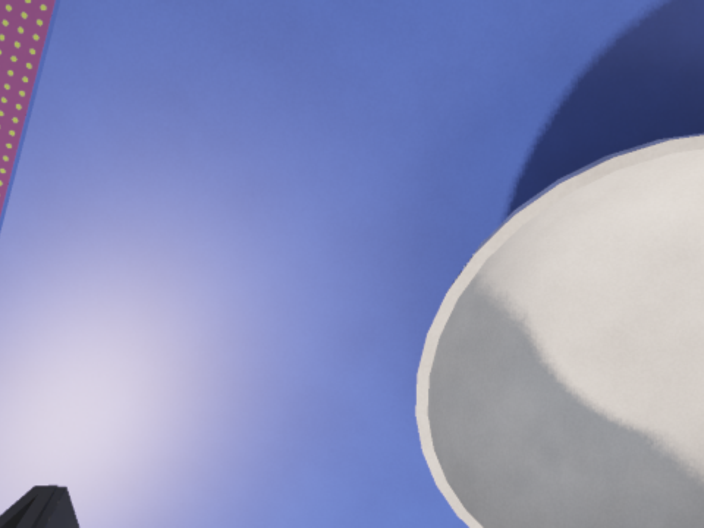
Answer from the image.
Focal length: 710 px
Q1. Estimate the camera's range to the spot at (461, 12). Answer in inches. Tell me briefly.
A1. The camera is 6.9 inches from the spot at (461, 12).

Q2. Could you work out the distance between the bowl at pixel (654, 341) and the spot at (600, 280), in inches? Tell me briefly.
A2. That's roughly 1.1 inches.

Q3. Estimate how far from the lens the bowl at pixel (654, 341) is. Answer in inches. Tell me briefly.
A3. The bowl at pixel (654, 341) sits about 8.1 inches away.

Q4. How much greater is the camera distance to the spot at (59, 370) than to the spot at (427, 380), in inches? Tell me briefly.
A4. I'd say 2.2 inches.

Q5. I'd like the distance from the camera to the spot at (357, 229). Answer in inches. Tell me briefly.
A5. Maybe 8.0 inches.

Q6. What depth would a depth sensor at the camera report for the spot at (170, 59), in inches? Tell me briefly.
A6. Around 7.3 inches.

Q7. Estimate the camera's range to the spot at (600, 280). Answer in inches. Tell me briefly.
A7. 7.8 inches, roughly.

Q8. Tell me the distance from the viewpoint to the spot at (640, 201). Answer in inches. Tell me briefly.
A8. It's about 7.2 inches away.

